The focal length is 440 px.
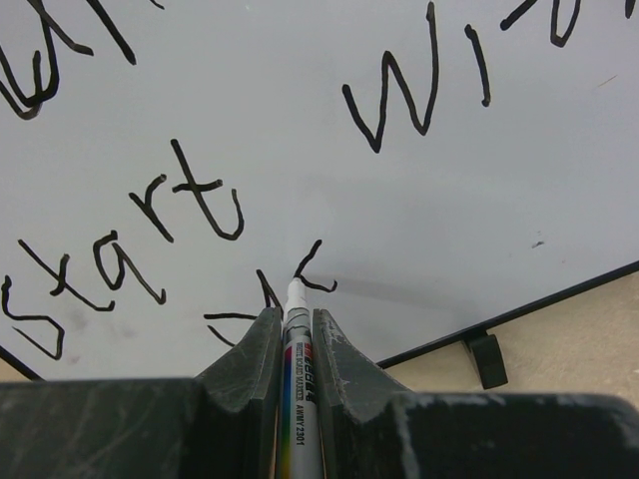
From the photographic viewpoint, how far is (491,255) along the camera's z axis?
204mm

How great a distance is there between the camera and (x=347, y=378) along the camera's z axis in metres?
0.085

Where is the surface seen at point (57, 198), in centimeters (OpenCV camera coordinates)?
(-10.8, -1.7, 17.3)

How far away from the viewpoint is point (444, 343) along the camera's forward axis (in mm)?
233

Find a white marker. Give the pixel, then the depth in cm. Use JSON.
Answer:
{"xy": [297, 399], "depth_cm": 9.9}

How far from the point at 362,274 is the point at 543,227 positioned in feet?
0.275

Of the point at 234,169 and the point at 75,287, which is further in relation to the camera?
the point at 75,287

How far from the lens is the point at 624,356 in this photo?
0.742ft

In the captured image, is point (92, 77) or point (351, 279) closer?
point (92, 77)

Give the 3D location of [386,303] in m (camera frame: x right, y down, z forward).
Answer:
(0.033, 0.032, 0.215)

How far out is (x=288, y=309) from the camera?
15.1 centimetres

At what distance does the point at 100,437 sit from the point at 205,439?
0.014 m

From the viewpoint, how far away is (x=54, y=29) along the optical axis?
0.466 feet

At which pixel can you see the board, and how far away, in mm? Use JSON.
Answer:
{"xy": [472, 200], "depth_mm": 187}

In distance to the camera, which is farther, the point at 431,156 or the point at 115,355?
the point at 115,355

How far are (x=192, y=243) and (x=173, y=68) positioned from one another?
73 mm

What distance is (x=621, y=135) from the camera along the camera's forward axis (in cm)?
17.6

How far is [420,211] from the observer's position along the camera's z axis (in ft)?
0.618

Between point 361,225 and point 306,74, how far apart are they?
6.7 centimetres
